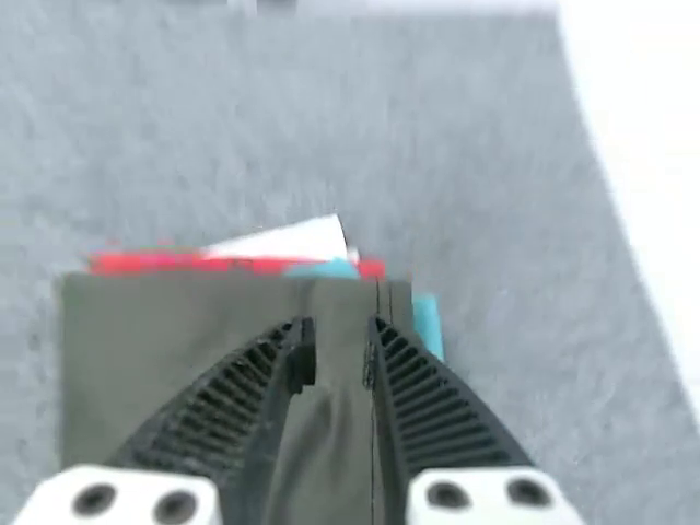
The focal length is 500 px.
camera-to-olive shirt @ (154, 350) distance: 244 mm
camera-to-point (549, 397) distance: 334 mm
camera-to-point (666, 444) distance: 340 mm
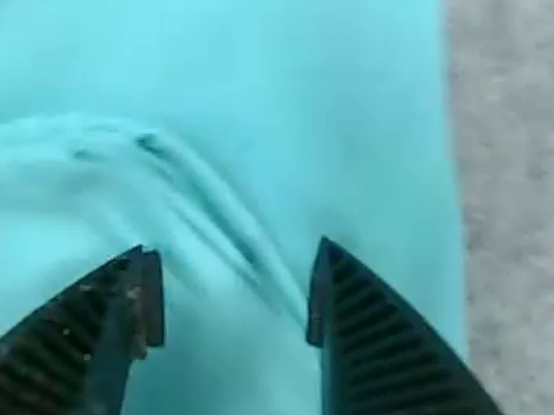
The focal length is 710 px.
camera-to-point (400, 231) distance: 156 mm
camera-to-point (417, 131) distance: 147 mm
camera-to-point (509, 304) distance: 178 mm
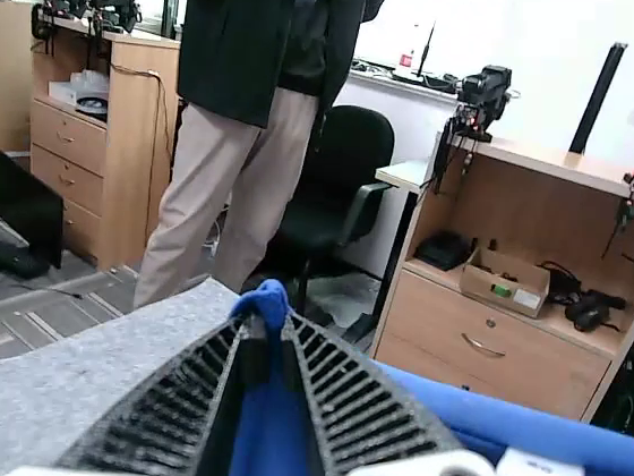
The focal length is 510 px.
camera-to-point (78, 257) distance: 2096 mm
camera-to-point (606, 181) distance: 1165 mm
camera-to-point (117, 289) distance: 1914 mm
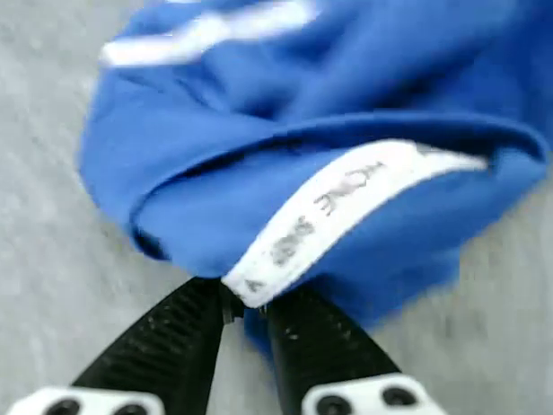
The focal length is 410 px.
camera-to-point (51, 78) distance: 120 mm
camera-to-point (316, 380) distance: 81 mm
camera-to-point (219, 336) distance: 108 mm
